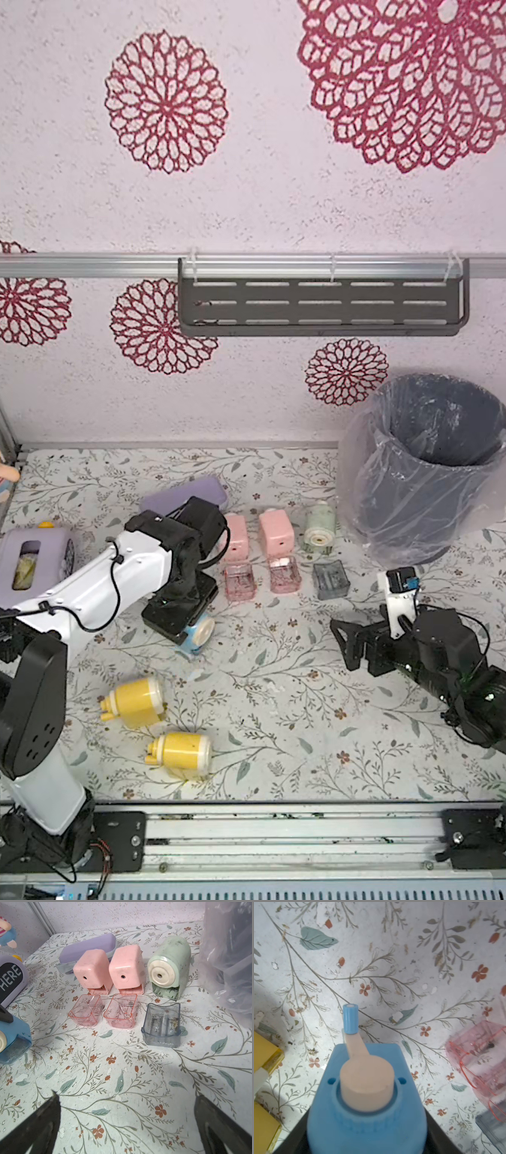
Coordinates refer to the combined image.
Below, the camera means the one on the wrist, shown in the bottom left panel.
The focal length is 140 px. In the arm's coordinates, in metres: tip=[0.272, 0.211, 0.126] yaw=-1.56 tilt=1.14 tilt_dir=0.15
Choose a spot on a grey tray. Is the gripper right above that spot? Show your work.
Grey tray: at (161, 1037)
Where the gripper would land: (154, 1123)
Gap right in the picture: about 0.025 m
Gap up in the picture: about 0.098 m
Picture right, in the arm's axes = (cos(yaw), sin(yaw)) = (cos(-1.56), sin(-1.56)) = (0.011, -1.000)
Picture up, in the arm's axes = (-sin(yaw), cos(yaw)) = (1.000, 0.011)
Move = gap right * picture right + gap up * picture up = 0.025 * (0.011, -1.000) + 0.098 * (1.000, 0.011) = (0.098, -0.024) m
Target = tip + move = (0.272, 0.211) + (0.098, -0.024) = (0.370, 0.187) m
Length of the move = sqrt(0.098^2 + (-0.024)^2) = 0.101 m
Lined up (within 0.02 m)? 0.101 >= 0.02, so no
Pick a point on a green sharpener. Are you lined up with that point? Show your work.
Green sharpener: at (169, 967)
Where the gripper would land: (154, 1123)
Gap right in the picture: about 0.053 m
Gap up in the picture: about 0.177 m
Picture right, in the arm's axes = (cos(yaw), sin(yaw)) = (cos(-1.56), sin(-1.56)) = (0.011, -1.000)
Picture up, in the arm's axes = (-sin(yaw), cos(yaw)) = (1.000, 0.011)
Move = gap right * picture right + gap up * picture up = 0.053 * (0.011, -1.000) + 0.177 * (1.000, 0.011) = (0.178, -0.051) m
Target = tip + move = (0.272, 0.211) + (0.178, -0.051) = (0.450, 0.160) m
Length of the move = sqrt(0.178^2 + (-0.051)^2) = 0.185 m
Lined up (within 0.02 m)? 0.185 >= 0.02, so no
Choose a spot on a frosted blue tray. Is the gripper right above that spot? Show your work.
Frosted blue tray: at (12, 1053)
Where the gripper would land: (154, 1123)
Gap right in the picture: about -0.213 m
Gap up in the picture: about 0.088 m
Picture right, in the arm's axes = (cos(yaw), sin(yaw)) = (cos(-1.56), sin(-1.56)) = (0.011, -1.000)
Picture up, in the arm's axes = (-sin(yaw), cos(yaw)) = (1.000, 0.011)
Move = gap right * picture right + gap up * picture up = -0.213 * (0.011, -1.000) + 0.088 * (1.000, 0.011) = (0.086, 0.214) m
Target = tip + move = (0.272, 0.211) + (0.086, 0.214) = (0.358, 0.425) m
Length of the move = sqrt(0.086^2 + 0.214^2) = 0.231 m
Lined up (within 0.02 m)? 0.231 >= 0.02, so no
